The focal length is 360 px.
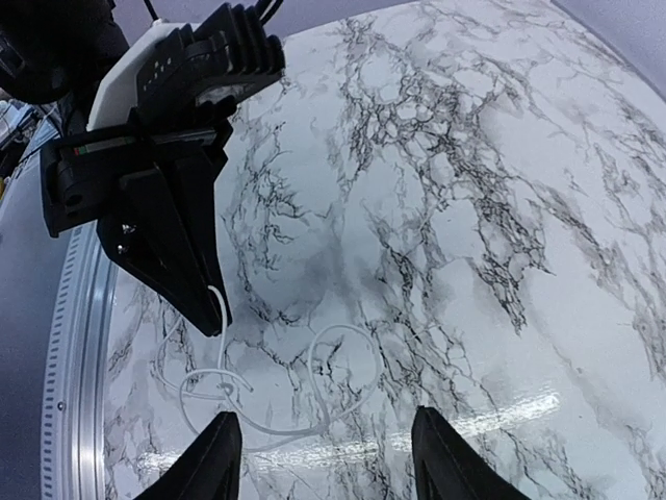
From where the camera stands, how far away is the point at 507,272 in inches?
9.98

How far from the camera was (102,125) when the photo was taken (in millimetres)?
132

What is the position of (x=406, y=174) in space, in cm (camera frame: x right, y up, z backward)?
(7.6, 6.8, -32.5)

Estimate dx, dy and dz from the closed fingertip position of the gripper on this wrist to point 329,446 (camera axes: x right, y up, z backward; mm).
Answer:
(2, -89, -135)

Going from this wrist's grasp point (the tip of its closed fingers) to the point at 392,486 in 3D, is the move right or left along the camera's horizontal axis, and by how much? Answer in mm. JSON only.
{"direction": "right", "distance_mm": 45}

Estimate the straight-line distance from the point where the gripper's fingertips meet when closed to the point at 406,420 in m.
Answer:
0.157

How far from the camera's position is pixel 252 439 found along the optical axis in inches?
9.63

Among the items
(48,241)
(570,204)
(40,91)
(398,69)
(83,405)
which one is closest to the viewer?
(40,91)

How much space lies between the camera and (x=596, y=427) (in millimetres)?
177

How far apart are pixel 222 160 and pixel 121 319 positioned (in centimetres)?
25.1

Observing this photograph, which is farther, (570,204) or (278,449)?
(570,204)

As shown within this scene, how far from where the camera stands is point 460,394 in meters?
0.222

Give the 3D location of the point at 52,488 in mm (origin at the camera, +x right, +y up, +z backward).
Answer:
(-305, -269, -257)

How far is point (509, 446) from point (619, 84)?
429 mm

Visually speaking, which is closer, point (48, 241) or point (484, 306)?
point (484, 306)

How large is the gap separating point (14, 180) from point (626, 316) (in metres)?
1.166

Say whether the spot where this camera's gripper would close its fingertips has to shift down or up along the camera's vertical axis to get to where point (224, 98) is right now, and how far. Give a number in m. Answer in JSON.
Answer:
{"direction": "up", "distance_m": 0.104}

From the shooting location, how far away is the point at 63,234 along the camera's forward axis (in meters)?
0.458

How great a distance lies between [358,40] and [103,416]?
0.581m

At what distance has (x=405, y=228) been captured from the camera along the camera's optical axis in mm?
298

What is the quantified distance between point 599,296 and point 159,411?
0.380m

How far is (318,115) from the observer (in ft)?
1.326

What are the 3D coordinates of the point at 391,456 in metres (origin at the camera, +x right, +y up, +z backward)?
(0.046, -0.143, -0.214)

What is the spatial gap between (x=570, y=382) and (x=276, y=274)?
0.253 metres

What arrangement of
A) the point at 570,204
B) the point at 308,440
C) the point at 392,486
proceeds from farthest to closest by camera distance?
the point at 570,204
the point at 308,440
the point at 392,486

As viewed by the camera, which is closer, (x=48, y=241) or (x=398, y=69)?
(x=398, y=69)

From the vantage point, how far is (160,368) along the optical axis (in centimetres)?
29.6
